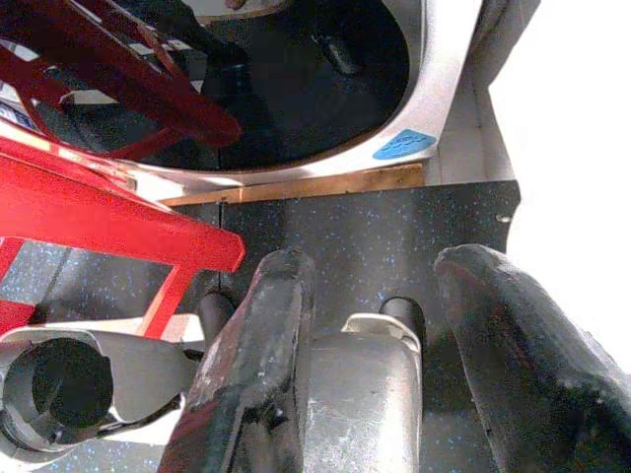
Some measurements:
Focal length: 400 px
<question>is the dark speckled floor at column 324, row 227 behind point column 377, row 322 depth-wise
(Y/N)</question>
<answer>Y</answer>
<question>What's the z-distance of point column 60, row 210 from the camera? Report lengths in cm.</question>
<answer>Roughly 37.2 centimeters</answer>
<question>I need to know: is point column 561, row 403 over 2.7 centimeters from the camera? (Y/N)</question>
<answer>Y</answer>
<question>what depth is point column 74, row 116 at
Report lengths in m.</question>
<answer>Roughly 0.665 meters</answer>
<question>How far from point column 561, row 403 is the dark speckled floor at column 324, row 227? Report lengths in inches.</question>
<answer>Roughly 23.8 inches</answer>
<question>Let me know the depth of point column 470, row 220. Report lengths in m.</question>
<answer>Roughly 0.609 meters</answer>
